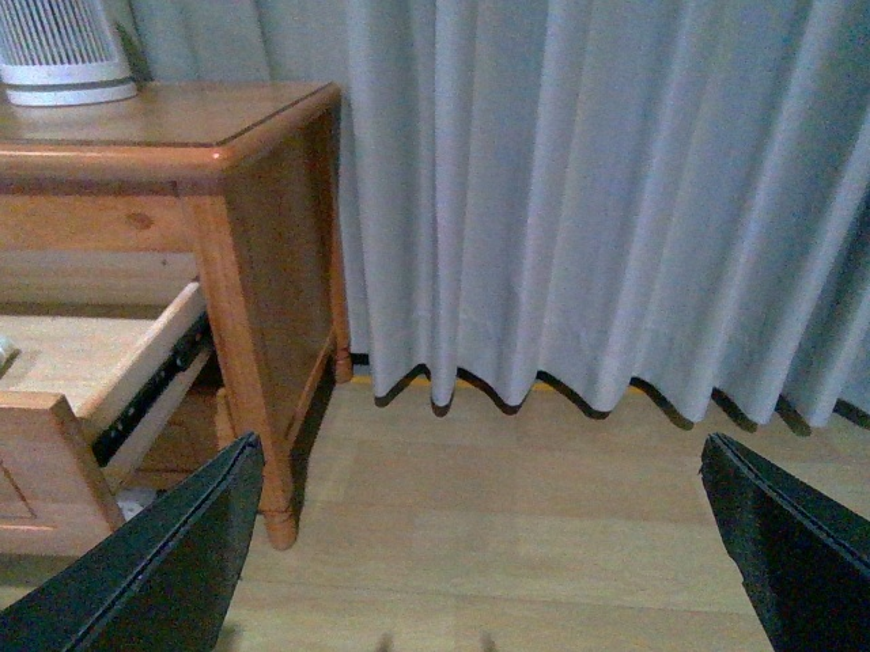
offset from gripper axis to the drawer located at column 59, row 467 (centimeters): 23.5 to the left, 16.3 down
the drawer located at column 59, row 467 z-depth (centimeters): 32.3
